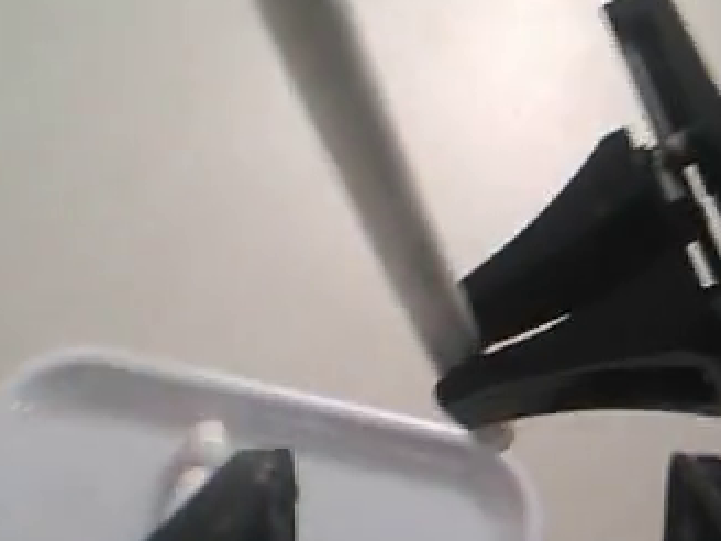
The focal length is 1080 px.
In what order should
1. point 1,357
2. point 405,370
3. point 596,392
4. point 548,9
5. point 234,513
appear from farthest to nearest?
1. point 548,9
2. point 405,370
3. point 1,357
4. point 596,392
5. point 234,513

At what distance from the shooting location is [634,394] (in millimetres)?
219

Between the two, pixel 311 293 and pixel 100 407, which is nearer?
pixel 100 407

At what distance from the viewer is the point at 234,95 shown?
45.5 cm

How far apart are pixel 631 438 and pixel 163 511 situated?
0.617 ft

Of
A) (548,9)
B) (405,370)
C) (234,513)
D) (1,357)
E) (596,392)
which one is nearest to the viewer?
(234,513)

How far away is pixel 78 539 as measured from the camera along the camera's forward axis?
0.349 m

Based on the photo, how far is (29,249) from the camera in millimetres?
393

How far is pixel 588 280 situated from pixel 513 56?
12.46 inches

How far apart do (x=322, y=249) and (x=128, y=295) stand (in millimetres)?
77

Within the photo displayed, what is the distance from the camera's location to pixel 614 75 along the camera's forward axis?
1.784 feet

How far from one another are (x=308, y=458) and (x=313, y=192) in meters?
0.114

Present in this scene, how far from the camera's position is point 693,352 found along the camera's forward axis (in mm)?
203

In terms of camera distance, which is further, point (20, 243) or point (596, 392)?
point (20, 243)

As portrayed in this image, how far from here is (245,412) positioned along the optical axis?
1.262 ft

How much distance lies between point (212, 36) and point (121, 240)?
0.110 m

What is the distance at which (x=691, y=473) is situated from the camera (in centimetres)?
10.8

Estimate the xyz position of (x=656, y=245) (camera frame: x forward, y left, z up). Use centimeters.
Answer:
(21.9, -6.1, 0.5)

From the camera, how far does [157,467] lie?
1.206ft

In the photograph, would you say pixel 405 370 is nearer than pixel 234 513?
No

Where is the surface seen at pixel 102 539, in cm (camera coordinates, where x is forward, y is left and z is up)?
(35.2, 7.9, -8.3)

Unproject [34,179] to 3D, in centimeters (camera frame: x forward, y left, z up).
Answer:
(40.7, 11.6, 3.3)
